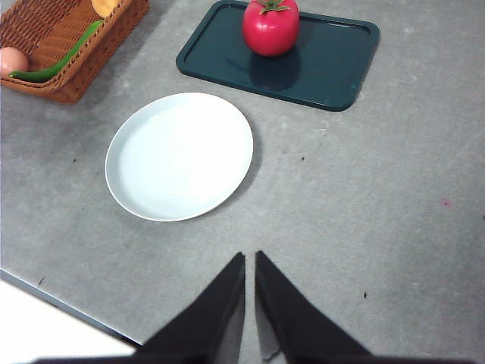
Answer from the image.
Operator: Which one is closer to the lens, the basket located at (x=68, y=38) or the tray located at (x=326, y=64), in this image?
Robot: The tray.
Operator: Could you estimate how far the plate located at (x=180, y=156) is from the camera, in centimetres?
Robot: Around 43.4 cm.
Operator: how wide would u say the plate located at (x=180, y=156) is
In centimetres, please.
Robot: Around 18.7 cm.
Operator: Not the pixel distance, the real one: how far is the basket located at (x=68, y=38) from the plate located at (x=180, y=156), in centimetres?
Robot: Around 33.2 cm.
